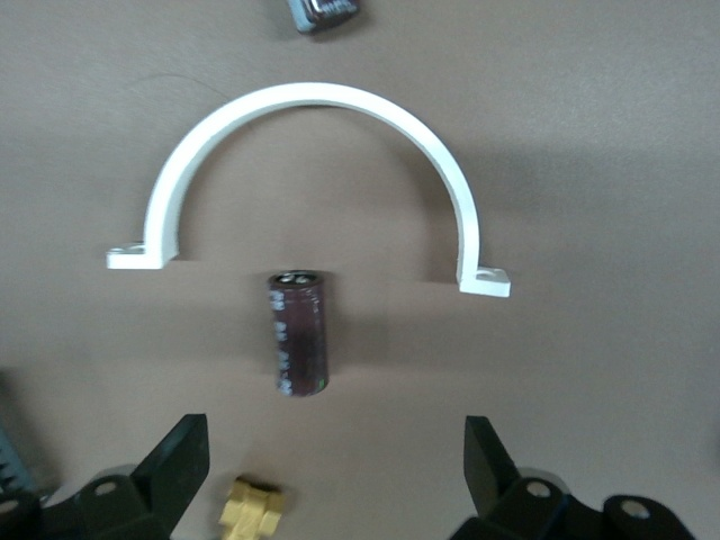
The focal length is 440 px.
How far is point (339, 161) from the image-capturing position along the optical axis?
22.0 cm

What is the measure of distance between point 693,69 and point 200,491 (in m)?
0.366

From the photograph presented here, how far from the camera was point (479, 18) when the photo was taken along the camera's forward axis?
0.203 metres

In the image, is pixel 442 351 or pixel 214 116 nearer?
pixel 214 116

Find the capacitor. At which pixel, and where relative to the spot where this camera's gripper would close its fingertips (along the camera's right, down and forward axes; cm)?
(298,334), offset (-2.2, -3.2, 5.4)

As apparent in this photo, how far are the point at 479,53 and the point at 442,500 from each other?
10.58 inches

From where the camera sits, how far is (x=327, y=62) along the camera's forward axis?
0.677 ft

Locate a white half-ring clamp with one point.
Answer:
(309, 95)

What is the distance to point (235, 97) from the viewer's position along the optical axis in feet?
0.687

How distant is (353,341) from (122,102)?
0.556 feet

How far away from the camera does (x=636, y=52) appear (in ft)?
0.688

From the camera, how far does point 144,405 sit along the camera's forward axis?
0.259 m

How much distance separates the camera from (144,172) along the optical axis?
21.8 cm

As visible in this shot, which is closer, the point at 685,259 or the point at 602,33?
the point at 602,33

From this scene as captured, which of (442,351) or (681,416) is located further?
(681,416)

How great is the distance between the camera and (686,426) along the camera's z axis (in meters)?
0.278

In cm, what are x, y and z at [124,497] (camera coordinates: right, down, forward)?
(-5.6, 5.2, 10.1)

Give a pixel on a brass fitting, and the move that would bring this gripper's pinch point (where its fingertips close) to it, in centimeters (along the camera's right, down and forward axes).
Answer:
(250, 509), offset (-5.8, 7.9, 9.7)

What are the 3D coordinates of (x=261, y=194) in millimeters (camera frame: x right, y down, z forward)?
(-52, -41, 224)

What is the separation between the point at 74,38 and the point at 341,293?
0.174m
